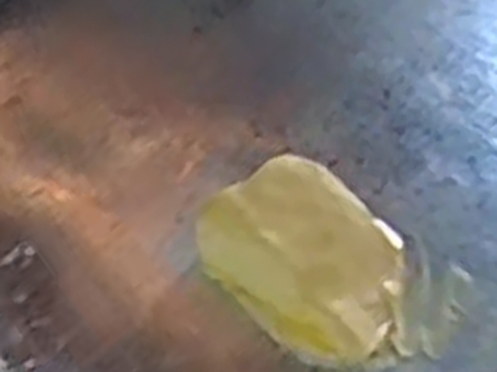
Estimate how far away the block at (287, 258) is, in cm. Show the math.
Endpoints: (216, 192), (378, 350)
Physical size ≈ 12.5 cm
Size in the image = sqrt((378 - 216)^2 + (350 - 192)^2) = 226 px
Focal length ≈ 1130 px
Depth = focal length * physical size / size in the image = 1130 * 12.5 / 226 = 62.5 cm
